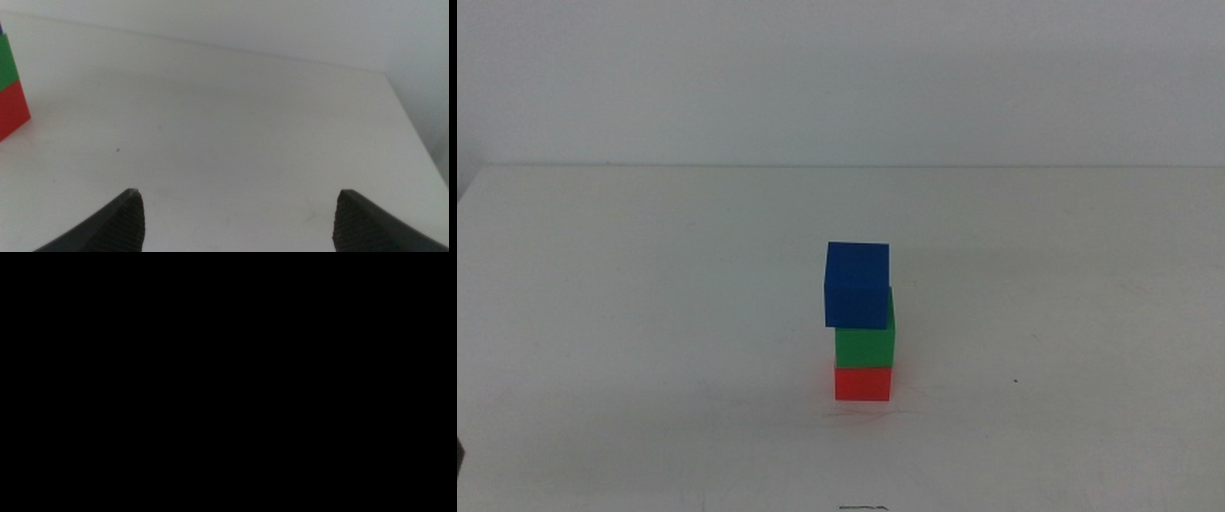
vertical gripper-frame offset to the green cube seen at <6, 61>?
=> Up by 2 cm.
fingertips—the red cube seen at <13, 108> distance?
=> 34 cm.
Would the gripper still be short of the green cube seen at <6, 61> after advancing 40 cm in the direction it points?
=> No.
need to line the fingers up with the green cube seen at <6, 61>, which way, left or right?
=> Left.
